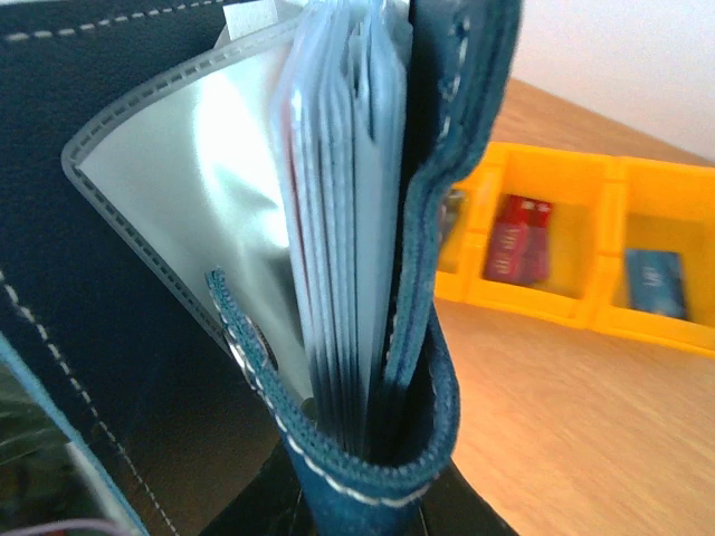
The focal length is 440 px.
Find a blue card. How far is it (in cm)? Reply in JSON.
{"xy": [654, 281], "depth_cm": 45.5}
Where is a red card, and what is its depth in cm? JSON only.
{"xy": [520, 237], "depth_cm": 50.3}
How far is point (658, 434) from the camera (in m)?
0.39
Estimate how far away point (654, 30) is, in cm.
46.9
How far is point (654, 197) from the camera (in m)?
0.46
